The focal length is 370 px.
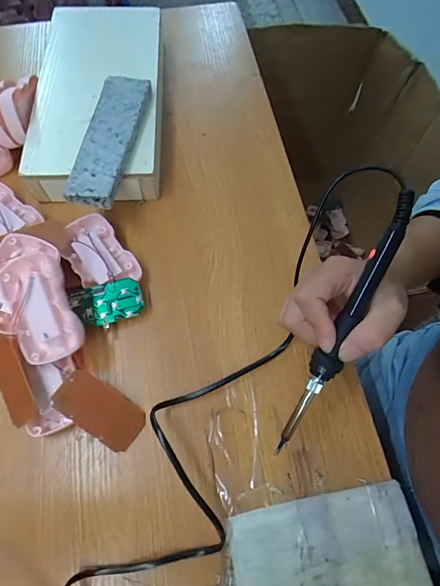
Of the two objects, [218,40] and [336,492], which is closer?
[336,492]

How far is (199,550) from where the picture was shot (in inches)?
11.13

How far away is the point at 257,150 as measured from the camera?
0.446 metres

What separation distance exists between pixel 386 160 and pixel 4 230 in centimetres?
103.0

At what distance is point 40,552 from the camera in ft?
0.912

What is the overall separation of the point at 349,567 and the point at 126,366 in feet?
0.770

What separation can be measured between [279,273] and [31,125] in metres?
0.308

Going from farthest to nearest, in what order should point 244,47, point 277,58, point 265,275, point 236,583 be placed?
1. point 277,58
2. point 244,47
3. point 265,275
4. point 236,583

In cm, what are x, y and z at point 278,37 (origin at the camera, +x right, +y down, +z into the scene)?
(13.8, -60.5, 88.4)

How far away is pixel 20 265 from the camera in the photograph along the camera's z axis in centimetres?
31.4

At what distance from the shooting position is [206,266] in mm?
384

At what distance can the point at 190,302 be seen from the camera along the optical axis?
37.1 cm

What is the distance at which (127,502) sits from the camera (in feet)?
0.981

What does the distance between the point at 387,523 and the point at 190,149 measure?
41.2 centimetres

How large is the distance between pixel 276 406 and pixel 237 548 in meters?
0.110

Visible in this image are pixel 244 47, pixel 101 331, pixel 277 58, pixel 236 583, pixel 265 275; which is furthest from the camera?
pixel 277 58

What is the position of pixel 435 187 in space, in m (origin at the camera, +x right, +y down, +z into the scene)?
(0.220, -0.109, 0.381)

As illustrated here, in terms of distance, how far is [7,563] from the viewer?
0.604ft

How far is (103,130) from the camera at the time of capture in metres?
0.375

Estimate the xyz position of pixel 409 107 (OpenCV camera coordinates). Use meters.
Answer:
(0.477, -0.469, 0.940)

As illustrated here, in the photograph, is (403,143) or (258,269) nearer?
(258,269)

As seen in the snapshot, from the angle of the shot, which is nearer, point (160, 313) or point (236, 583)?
point (236, 583)
